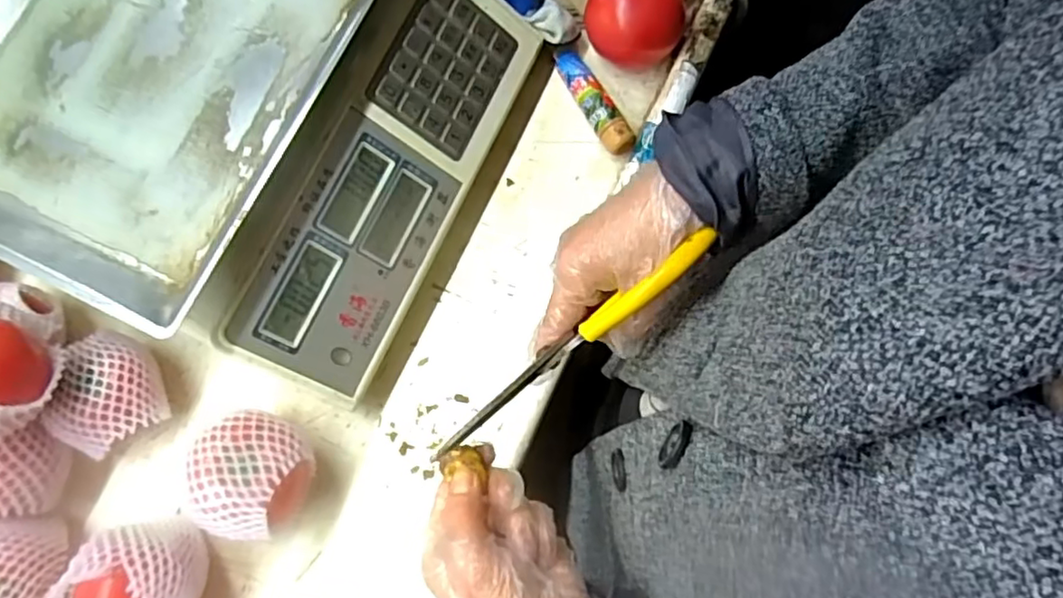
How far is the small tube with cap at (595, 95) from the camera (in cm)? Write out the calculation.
Edge pixels: (558, 50), (628, 154)
True size ≈ 10.5 cm
Apparent size = sqrt((628 - 558)^2 + (154 - 50)^2) = 125 px
Focal length ≈ 640 px
Depth = focal length * true size / apparent size = 640 * 10.5 / 125 = 53.8 cm
